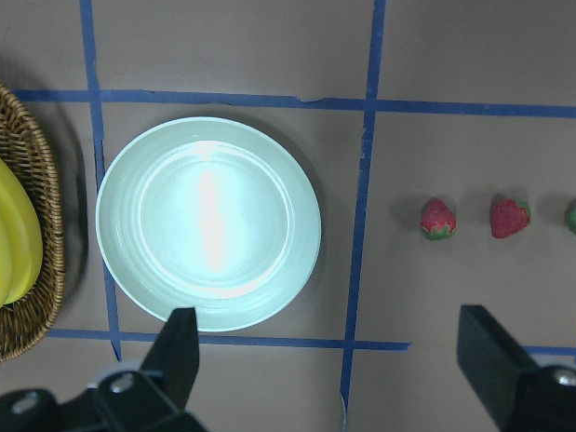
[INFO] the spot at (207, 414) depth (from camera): 469 mm.
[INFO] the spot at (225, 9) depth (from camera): 351 mm.
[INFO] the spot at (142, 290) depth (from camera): 406 mm.
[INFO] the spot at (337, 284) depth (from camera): 421 mm.
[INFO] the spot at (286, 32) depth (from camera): 355 mm.
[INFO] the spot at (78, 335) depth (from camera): 443 mm.
